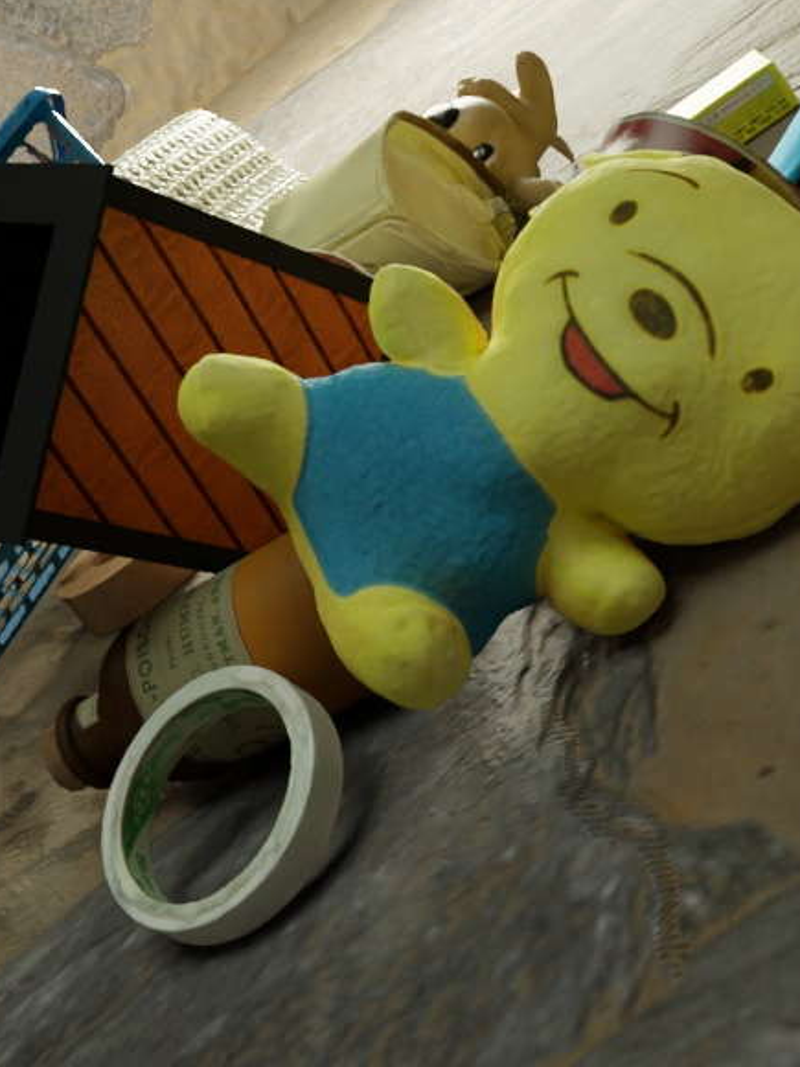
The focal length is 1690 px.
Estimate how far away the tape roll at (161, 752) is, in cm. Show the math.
Edges: (225, 667), (225, 943)
Physical span ~ 9.3 cm
Apparent span = 943 - 667 = 276 px
Distance from the camera = focal length * physical span / apparent span = 1690 * 9.3 / 276 = 56.9 cm
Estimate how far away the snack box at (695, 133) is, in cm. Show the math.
Edges: (601, 147), (799, 216)
Physical span ~ 11.9 cm
Apparent span = sqrt((799 - 601)**2 + (216 - 147)**2) = 210 px
Distance from the camera = focal length * physical span / apparent span = 1690 * 11.9 / 210 = 95.8 cm
